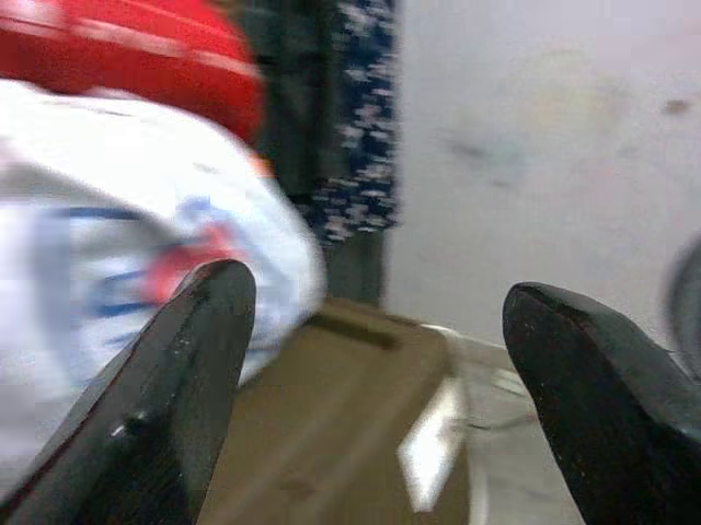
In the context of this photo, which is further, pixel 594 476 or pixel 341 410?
pixel 341 410

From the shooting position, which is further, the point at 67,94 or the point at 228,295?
the point at 67,94

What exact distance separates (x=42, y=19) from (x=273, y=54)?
61.9cm

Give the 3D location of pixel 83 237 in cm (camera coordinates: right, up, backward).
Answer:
(-15.7, 1.7, -26.3)

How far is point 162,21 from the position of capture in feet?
1.241

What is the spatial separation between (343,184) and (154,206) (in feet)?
2.780

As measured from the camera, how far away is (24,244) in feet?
0.805

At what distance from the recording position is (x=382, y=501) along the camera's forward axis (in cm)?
28.9

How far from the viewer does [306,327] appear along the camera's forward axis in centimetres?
43.1

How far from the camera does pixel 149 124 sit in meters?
0.315

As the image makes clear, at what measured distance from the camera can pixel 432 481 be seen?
0.354 metres

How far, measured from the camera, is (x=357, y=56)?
1058mm

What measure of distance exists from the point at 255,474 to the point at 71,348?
12.9 centimetres

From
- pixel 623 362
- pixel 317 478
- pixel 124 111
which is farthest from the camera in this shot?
pixel 124 111

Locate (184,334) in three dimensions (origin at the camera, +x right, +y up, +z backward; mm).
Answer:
(-25, -10, -67)

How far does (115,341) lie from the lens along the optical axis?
0.891 feet

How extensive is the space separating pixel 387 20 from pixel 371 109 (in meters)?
0.232

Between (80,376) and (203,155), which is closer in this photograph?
(80,376)

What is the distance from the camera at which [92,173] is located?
0.845 ft

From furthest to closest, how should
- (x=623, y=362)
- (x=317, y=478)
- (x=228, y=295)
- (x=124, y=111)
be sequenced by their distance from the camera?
(x=124, y=111) → (x=317, y=478) → (x=228, y=295) → (x=623, y=362)

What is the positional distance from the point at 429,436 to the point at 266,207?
0.764ft

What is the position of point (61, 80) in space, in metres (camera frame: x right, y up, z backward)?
(-0.215, 0.139, -0.332)

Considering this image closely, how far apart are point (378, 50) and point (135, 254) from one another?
1.016 meters
